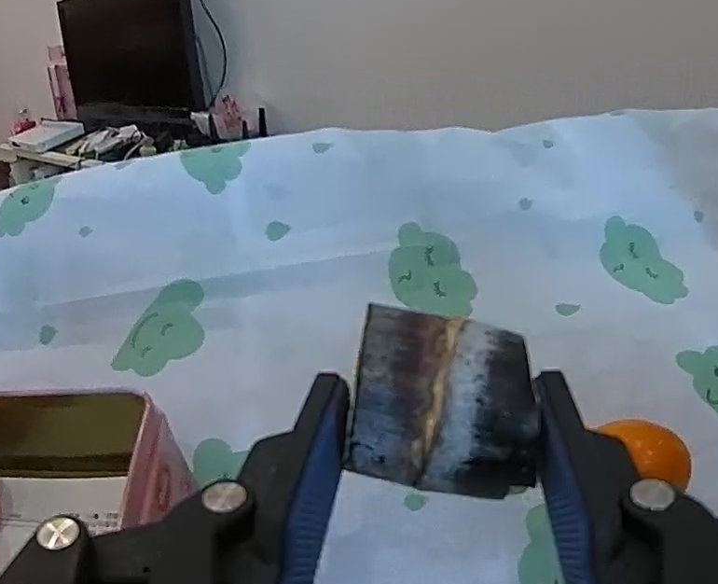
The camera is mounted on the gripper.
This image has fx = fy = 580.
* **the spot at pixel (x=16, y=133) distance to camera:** 77.9 in
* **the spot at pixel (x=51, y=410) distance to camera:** 7.5 in
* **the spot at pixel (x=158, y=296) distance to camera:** 11.9 in
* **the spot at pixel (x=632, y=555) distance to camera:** 2.6 in
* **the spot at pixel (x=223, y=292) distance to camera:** 11.9 in
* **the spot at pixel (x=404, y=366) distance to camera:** 4.0 in
